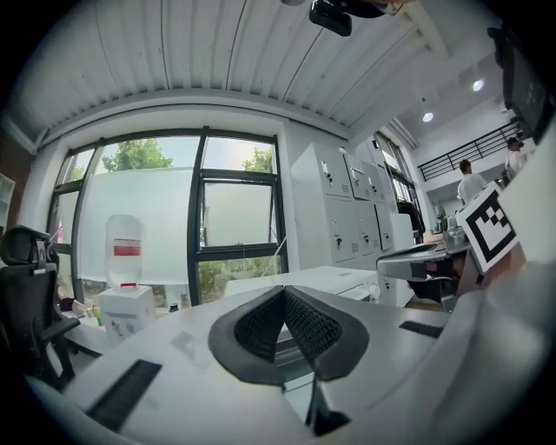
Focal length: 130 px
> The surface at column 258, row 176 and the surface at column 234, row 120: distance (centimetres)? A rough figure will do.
Approximately 77 centimetres.
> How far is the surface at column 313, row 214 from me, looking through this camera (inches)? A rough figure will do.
Maybe 37 inches.
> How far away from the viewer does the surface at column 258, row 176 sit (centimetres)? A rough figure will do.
I'd say 145 centimetres.
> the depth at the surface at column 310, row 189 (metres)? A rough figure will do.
Somewhere near 0.96 metres.
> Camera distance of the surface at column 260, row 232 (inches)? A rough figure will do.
The camera is 57 inches from the surface at column 260, row 232.
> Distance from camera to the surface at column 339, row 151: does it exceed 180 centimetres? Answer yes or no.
No.
